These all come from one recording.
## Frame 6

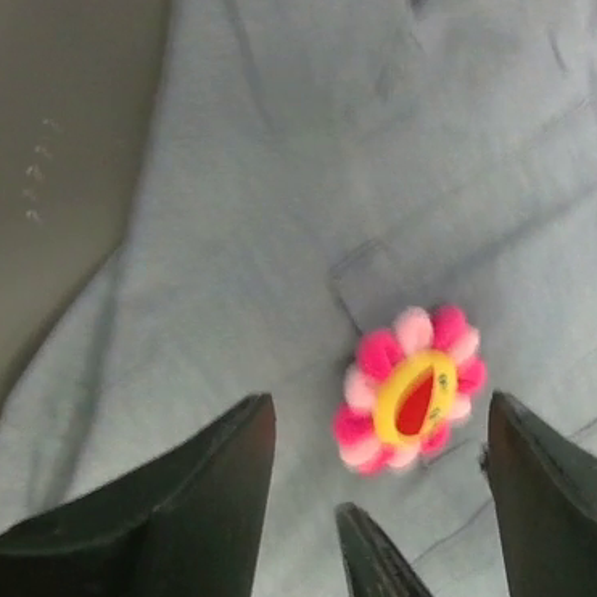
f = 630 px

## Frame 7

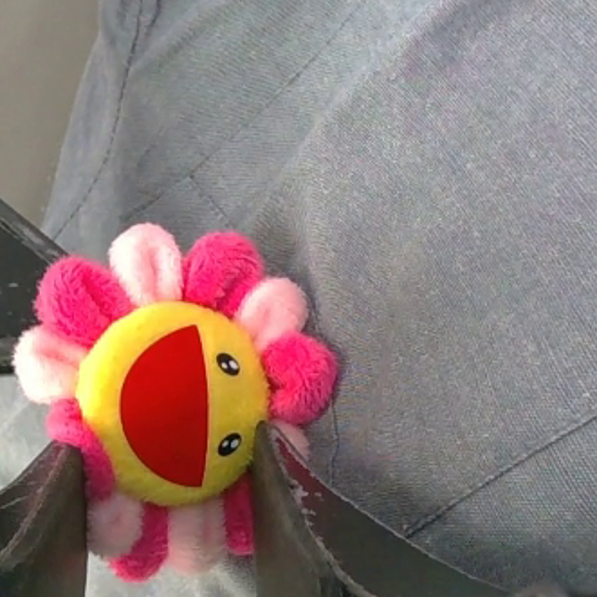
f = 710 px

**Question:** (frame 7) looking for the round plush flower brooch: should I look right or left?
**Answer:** Left

